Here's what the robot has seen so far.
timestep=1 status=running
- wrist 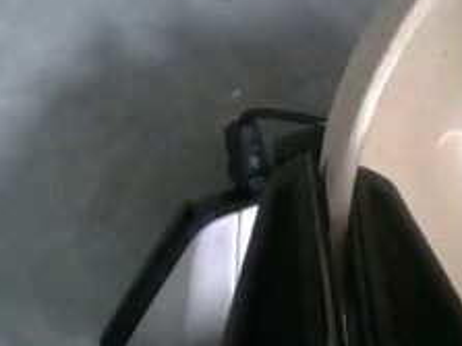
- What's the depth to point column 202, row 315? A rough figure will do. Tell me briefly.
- Maybe 45 centimeters.
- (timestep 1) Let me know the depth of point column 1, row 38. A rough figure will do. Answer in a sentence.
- That's 62 centimeters.
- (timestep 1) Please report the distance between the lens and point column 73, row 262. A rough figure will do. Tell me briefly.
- 66 centimeters or so.
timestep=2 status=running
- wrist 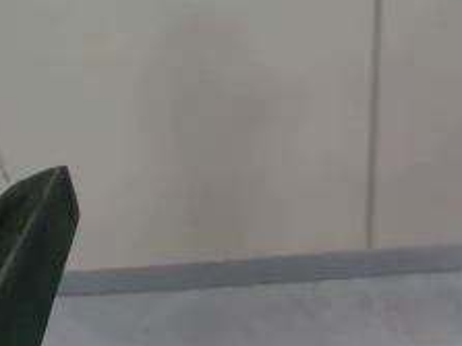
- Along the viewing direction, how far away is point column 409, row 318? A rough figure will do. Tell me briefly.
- 86 centimeters or so.
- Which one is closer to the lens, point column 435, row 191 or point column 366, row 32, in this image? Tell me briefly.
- Point column 366, row 32, it seems.
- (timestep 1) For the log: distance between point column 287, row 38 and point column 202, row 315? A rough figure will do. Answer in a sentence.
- It's about 31 centimeters.
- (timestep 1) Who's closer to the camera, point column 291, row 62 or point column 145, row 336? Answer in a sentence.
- Point column 145, row 336 sits closer.
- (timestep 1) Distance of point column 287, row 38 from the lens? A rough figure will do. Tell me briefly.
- Somewhere near 65 centimeters.
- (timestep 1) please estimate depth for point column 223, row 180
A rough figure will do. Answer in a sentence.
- The camera is 67 centimeters from point column 223, row 180.
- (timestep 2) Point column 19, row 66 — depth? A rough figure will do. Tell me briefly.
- Close to 65 centimeters.
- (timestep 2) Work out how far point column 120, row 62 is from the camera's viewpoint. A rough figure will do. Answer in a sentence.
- I'd estimate 65 centimeters.
